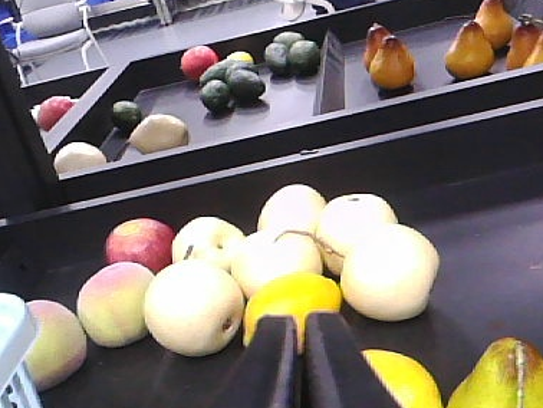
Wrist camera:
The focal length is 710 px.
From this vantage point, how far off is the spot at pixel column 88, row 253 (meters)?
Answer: Approx. 0.87 m
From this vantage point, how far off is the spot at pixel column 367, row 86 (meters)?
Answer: Approx. 1.23 m
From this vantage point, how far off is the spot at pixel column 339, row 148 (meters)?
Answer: Approx. 0.81 m
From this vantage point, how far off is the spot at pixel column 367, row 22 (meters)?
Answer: Approx. 1.54 m
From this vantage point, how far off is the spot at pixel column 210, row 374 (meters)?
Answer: Approx. 0.61 m
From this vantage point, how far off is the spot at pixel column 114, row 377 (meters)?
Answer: Approx. 0.64 m
